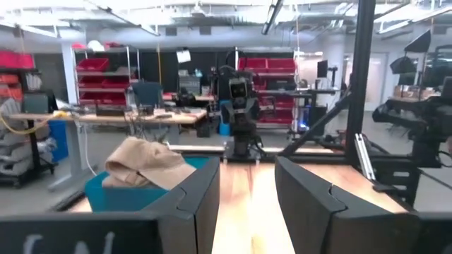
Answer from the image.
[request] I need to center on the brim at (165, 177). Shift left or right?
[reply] left
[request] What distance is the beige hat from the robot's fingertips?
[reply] 400 millimeters
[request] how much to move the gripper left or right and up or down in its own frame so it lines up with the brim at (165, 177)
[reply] left: 141 millimeters, down: 200 millimeters
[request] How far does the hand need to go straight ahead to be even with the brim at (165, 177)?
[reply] 315 millimeters
